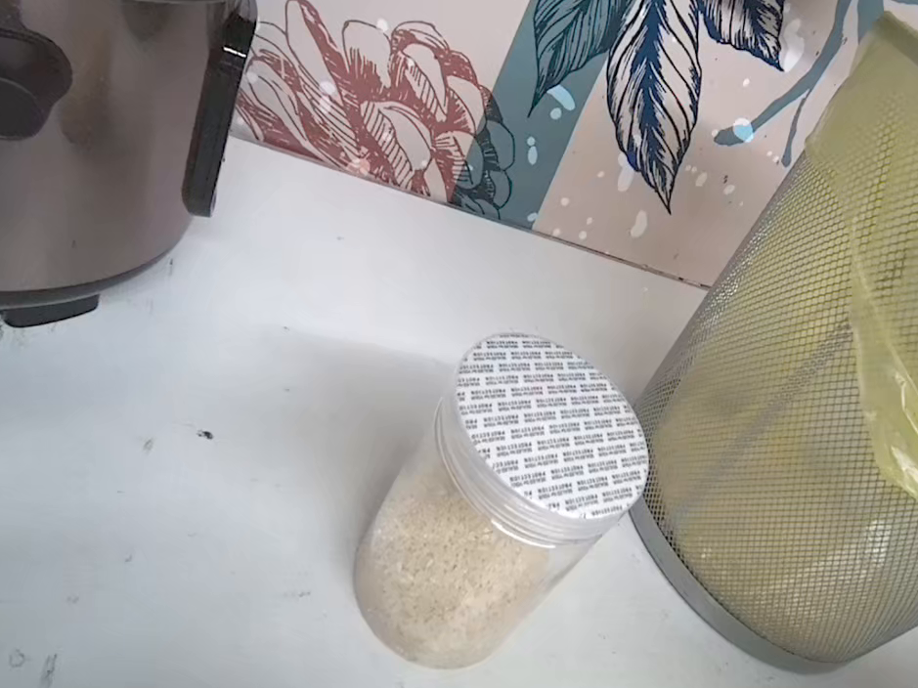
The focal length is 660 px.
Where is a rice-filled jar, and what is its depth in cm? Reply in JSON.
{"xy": [527, 469], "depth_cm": 22.6}
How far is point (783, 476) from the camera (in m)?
0.334
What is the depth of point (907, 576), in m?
0.330
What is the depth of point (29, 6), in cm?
21.0
